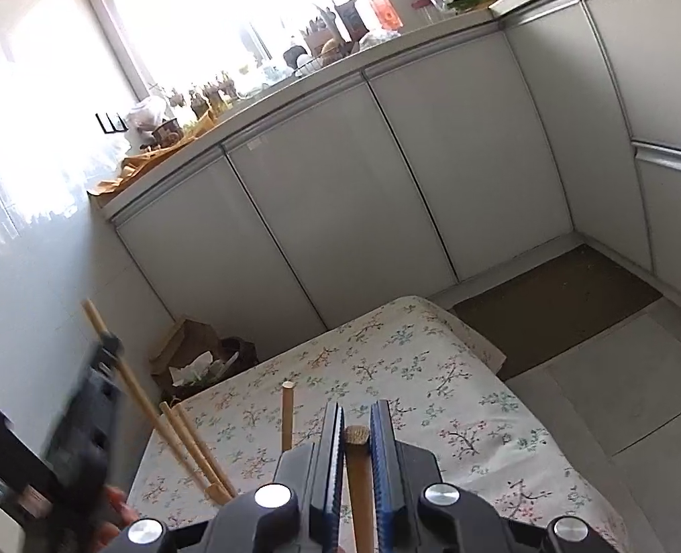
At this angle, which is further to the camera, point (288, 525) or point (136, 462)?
point (136, 462)

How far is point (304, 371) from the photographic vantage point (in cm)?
64.1

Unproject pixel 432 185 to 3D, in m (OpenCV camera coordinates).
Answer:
(0.228, -0.231, 1.005)

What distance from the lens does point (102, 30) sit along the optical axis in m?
1.341

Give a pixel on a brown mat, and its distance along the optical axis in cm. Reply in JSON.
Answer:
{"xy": [553, 301], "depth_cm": 95.6}

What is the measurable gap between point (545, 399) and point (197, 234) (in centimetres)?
90.9

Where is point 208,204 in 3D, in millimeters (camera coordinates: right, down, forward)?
(-334, -186, 1009)

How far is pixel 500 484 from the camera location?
309 millimetres

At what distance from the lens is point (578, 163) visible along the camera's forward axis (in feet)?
2.808

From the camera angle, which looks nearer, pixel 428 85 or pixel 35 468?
pixel 35 468

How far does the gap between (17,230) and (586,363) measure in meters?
1.219

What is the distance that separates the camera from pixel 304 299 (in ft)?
3.624

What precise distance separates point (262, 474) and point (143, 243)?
0.792 m

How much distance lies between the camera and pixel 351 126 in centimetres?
94.9

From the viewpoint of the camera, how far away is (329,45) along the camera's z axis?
122.3 cm

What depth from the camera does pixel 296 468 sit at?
0.297 feet

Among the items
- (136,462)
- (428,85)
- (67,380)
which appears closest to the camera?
(67,380)

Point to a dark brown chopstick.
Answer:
(363, 542)

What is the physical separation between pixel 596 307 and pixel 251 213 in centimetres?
88.1

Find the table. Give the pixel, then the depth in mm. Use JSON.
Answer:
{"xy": [433, 354], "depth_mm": 526}
